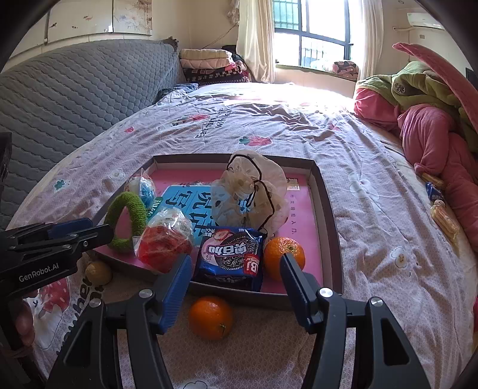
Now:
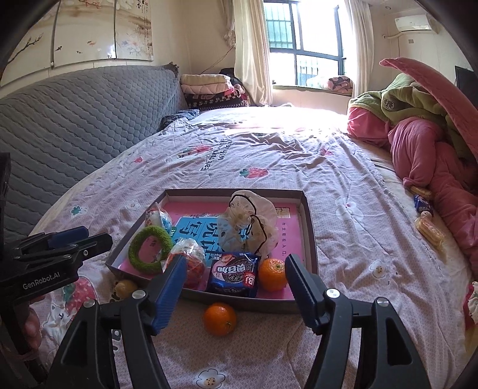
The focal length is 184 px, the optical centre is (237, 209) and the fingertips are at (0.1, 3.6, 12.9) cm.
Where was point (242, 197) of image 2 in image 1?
[244, 159]
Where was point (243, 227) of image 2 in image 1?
[244, 197]
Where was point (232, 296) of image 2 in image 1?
[228, 288]
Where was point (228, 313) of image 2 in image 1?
[221, 311]
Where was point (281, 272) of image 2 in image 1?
[295, 256]
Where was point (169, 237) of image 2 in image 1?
[149, 207]
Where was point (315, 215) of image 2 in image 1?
[327, 189]
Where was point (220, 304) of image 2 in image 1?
[211, 299]
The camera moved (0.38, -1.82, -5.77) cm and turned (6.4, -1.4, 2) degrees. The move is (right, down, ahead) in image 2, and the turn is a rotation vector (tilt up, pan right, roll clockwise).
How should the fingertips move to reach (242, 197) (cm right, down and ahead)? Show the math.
In image 1: (244, 159)
Lens distortion: too large to triangulate
Depth by eye ≈ 27.1 cm
Right of the camera = (x - centre x) × depth / focal length = (242 - 237) × 27.1 / 184 = 0.7 cm
Down from the camera = (y - centre y) × depth / focal length = (197 - 209) × 27.1 / 184 = -1.8 cm
Offset = (right, down, depth) - fingertips = (0.7, -1.8, 27.1) - (0.1, 3.6, 12.9) = (0.6, -5.4, 14.2) cm
Between the fingers? no
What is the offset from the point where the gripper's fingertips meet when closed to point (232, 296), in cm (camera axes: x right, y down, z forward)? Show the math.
In image 1: (228, 288)
Lens distortion: too large to triangulate
Depth by eye ≈ 18.2 cm
Right of the camera ≈ -0.5 cm
Down from the camera ≈ 9.2 cm
Offset = (right, down, depth) - fingertips = (-0.5, 9.2, 18.2) - (0.1, 3.6, 12.9) = (-0.6, 5.6, 5.3) cm
Between the fingers? no
